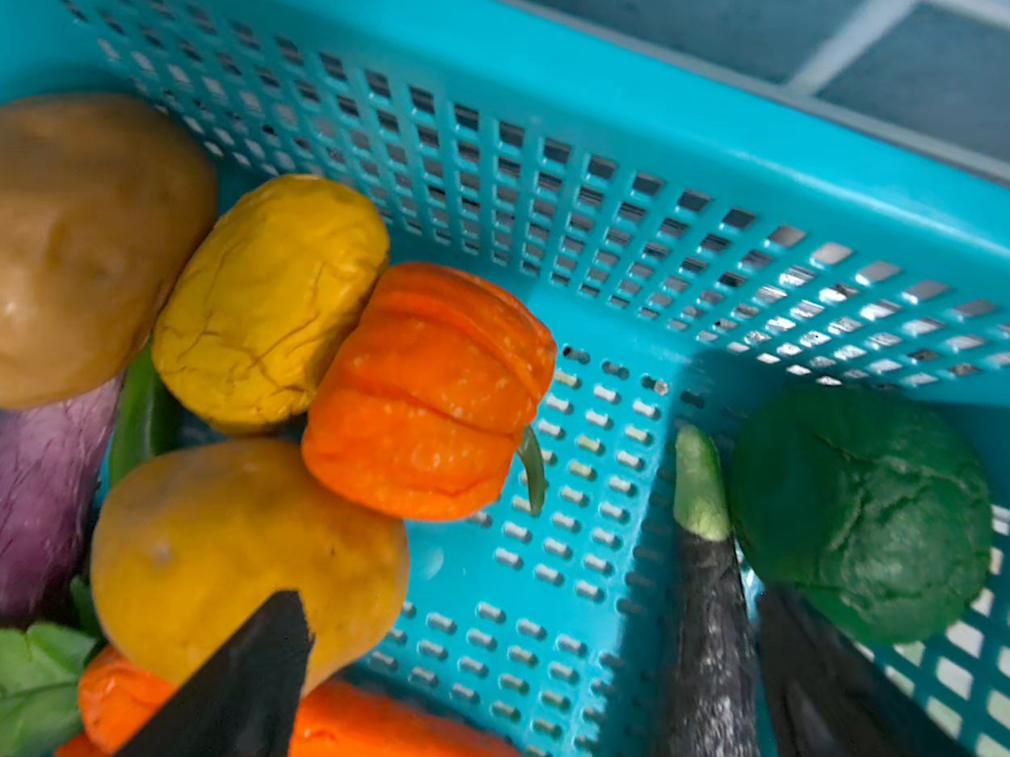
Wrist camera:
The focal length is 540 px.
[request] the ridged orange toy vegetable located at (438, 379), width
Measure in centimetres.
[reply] It's about 5.3 centimetres across.
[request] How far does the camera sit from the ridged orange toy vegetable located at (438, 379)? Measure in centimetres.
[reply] Its depth is about 13.6 centimetres.
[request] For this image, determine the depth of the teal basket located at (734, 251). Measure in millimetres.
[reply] Depth: 132 millimetres.
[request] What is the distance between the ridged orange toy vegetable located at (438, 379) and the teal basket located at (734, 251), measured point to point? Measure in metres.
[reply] Roughly 0.078 metres in a straight line.
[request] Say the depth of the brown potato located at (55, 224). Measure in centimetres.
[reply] Depth: 13.5 centimetres.
